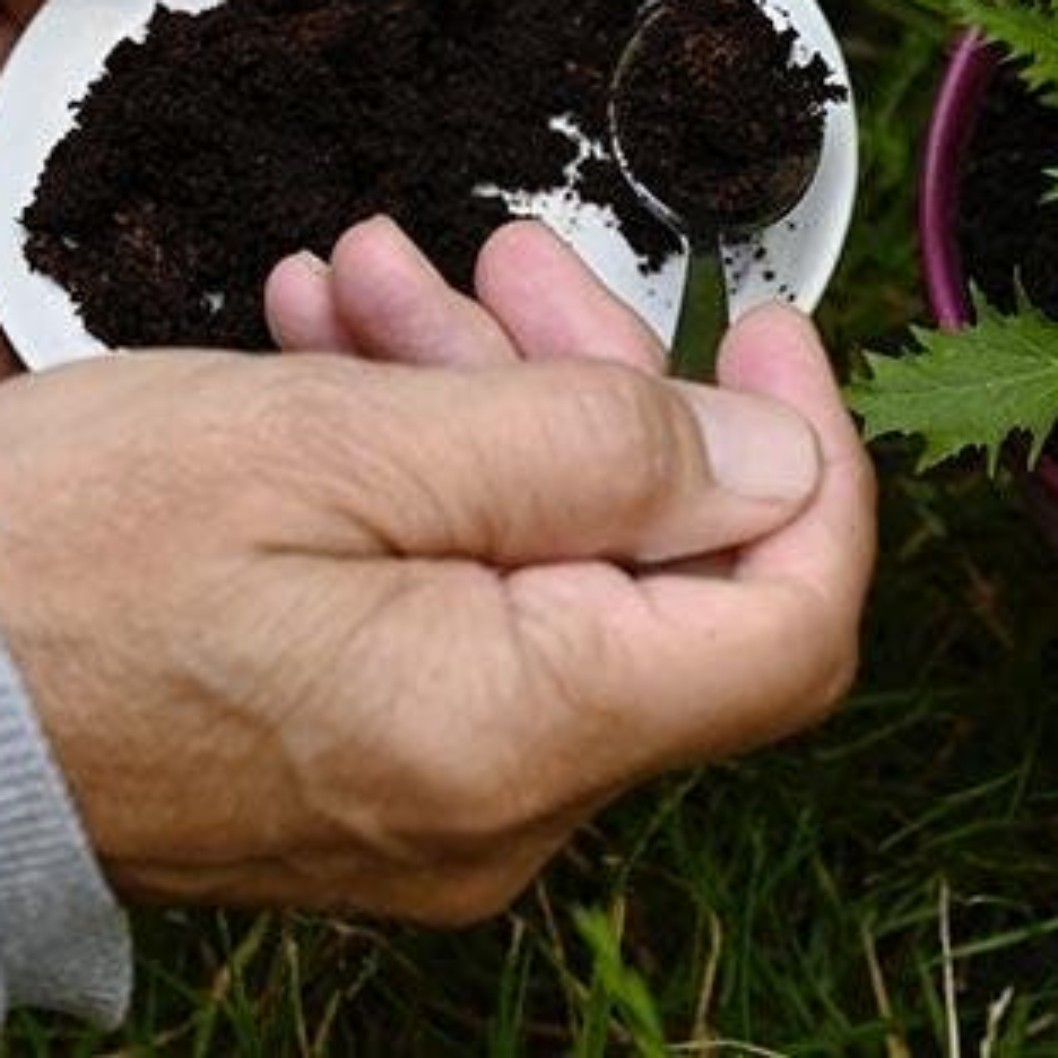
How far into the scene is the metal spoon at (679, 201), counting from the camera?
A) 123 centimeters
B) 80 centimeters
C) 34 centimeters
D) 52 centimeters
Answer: B
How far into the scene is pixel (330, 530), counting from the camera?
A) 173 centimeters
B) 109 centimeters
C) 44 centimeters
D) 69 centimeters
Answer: D
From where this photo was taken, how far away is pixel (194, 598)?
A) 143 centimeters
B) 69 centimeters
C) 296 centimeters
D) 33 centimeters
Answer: B
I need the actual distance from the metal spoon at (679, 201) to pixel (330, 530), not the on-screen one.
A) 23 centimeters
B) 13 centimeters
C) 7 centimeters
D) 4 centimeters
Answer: B
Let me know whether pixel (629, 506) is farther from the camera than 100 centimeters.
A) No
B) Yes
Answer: A
